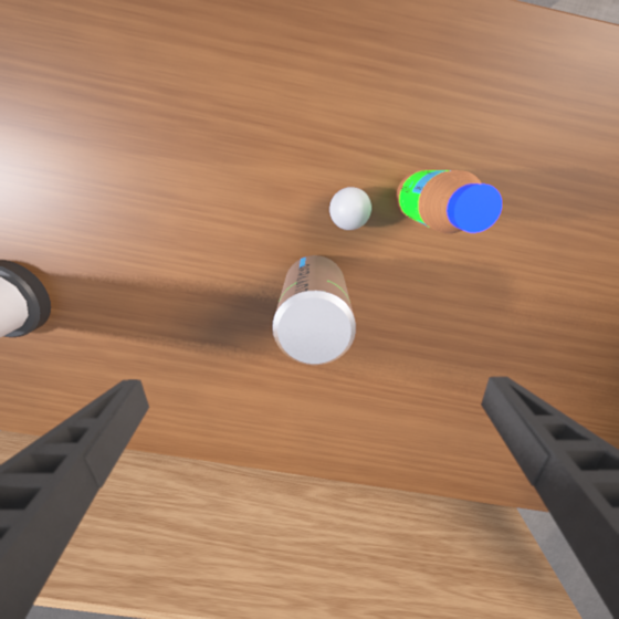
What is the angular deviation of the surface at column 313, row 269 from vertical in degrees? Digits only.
0
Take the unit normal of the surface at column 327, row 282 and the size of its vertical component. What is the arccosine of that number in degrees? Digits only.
90
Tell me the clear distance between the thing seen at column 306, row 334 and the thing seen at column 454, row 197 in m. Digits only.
0.09
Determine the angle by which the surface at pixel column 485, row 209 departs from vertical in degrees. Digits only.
90
